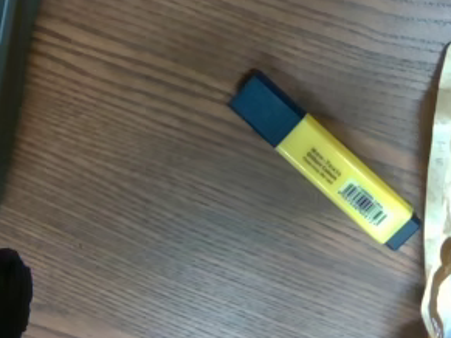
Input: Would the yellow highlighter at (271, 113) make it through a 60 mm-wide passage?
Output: yes
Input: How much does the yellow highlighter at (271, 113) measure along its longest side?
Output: 113 mm
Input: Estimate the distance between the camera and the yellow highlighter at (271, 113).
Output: 251 mm
